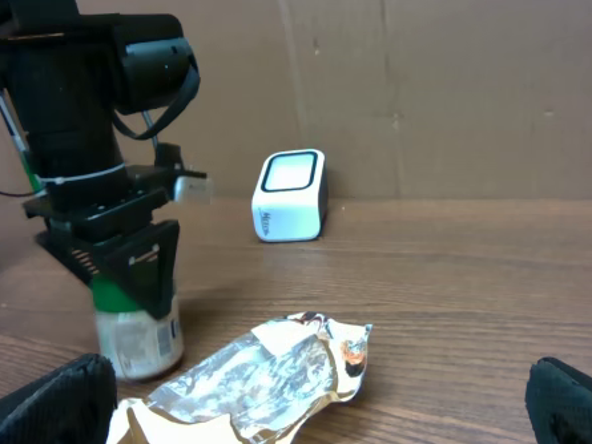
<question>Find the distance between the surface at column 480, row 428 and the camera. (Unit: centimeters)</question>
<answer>Roughly 27.7 cm.</answer>
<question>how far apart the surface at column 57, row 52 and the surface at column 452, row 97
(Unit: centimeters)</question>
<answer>Straight line: 44.8 cm.</answer>
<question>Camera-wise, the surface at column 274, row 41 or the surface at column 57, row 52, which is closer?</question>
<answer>That's the surface at column 57, row 52.</answer>
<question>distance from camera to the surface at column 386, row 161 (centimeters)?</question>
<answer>About 62.7 cm.</answer>
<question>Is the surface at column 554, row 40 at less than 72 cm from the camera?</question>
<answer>yep</answer>
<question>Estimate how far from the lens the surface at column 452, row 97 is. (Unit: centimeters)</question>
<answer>54.7 cm from the camera.</answer>
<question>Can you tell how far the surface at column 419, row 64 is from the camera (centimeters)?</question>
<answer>Somewhere near 54.7 cm.</answer>
